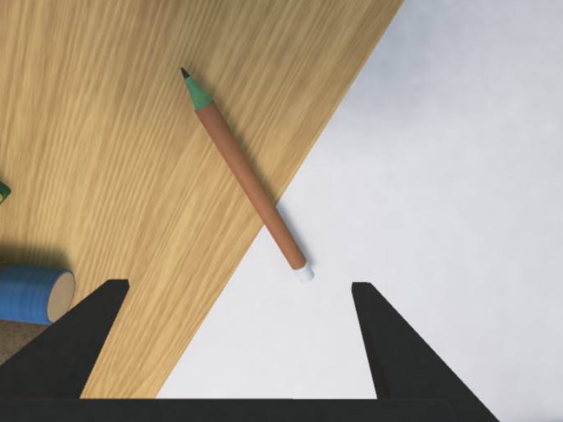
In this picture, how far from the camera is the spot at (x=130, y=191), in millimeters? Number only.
193
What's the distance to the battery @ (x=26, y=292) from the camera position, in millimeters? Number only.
197
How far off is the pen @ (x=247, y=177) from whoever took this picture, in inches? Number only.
7.0
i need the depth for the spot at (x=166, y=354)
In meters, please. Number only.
0.272
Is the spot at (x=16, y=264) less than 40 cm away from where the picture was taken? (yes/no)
yes
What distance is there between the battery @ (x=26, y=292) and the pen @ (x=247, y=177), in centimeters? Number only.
14.2
